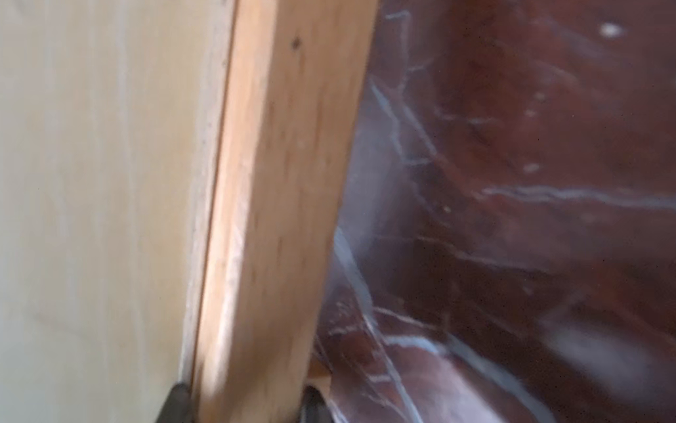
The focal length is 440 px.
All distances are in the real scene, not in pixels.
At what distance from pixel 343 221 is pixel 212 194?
0.064 meters

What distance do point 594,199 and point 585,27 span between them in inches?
1.10

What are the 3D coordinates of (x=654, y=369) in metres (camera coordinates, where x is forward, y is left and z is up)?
(0.089, -0.049, -0.023)

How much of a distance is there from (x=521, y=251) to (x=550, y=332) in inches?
0.57

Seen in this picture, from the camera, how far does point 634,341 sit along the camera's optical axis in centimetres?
9.0

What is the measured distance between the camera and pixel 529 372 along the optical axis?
0.102 meters

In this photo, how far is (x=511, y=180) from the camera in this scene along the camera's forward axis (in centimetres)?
9.7

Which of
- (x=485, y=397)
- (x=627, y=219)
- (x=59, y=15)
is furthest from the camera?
(x=485, y=397)

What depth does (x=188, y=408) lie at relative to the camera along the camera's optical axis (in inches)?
3.33

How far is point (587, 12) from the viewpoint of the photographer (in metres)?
0.084

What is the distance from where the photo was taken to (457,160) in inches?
4.07

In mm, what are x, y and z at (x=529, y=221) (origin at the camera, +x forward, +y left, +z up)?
(96, -35, -1)

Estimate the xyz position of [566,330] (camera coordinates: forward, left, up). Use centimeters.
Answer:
(9.6, -4.0, -1.9)

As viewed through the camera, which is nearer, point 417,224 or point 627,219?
point 627,219

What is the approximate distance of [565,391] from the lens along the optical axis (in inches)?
3.86

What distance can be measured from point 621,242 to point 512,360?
31 mm

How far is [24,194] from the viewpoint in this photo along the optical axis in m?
0.062

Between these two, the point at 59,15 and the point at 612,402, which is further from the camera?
the point at 612,402

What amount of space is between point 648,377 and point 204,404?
0.074 meters

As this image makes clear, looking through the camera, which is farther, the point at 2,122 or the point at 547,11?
the point at 547,11

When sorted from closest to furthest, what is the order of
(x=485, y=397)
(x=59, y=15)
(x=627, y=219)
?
1. (x=59, y=15)
2. (x=627, y=219)
3. (x=485, y=397)

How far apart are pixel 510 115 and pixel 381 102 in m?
0.030

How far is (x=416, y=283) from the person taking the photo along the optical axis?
115 mm
